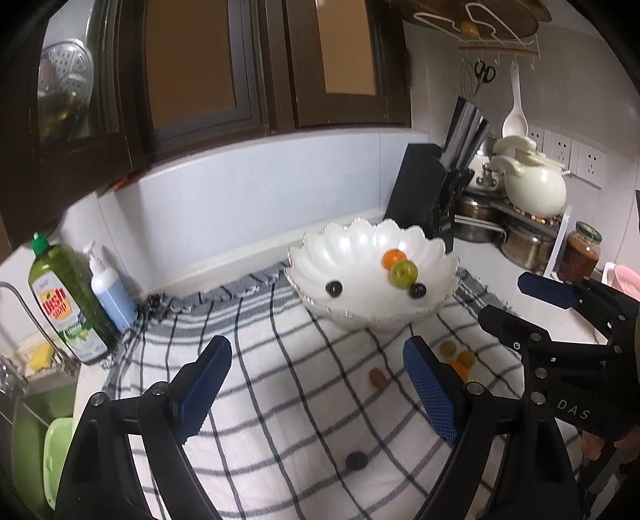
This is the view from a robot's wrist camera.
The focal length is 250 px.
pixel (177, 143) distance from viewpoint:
42.3 centimeters
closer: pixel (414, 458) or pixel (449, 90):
Pixel (414, 458)
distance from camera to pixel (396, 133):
51.6 centimeters
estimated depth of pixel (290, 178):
45.6 centimeters
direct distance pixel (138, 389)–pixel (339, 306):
35.2 centimeters
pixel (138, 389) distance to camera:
26.8 centimeters
